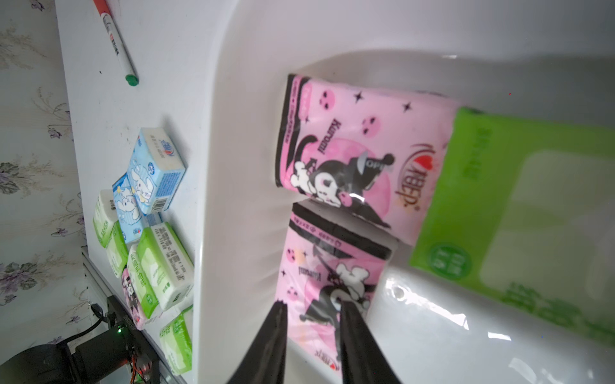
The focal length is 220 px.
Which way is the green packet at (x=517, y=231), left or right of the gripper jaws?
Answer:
Easy: right.
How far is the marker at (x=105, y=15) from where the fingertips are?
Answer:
I estimate 37.8 centimetres.
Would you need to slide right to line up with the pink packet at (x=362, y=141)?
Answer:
yes
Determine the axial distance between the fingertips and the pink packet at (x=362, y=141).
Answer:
Looks like 2.0 centimetres.
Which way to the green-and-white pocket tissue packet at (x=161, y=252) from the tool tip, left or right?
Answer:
Left, that's it.
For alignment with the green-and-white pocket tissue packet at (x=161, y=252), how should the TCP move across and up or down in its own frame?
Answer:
It's 15.6 centimetres to the left and 6.8 centimetres down.
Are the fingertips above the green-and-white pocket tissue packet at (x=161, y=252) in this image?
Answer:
No.
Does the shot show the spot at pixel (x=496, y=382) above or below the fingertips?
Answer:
The spot at pixel (x=496, y=382) appears below the fingertips in the shot.
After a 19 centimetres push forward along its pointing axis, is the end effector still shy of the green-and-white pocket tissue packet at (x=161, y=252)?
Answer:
no
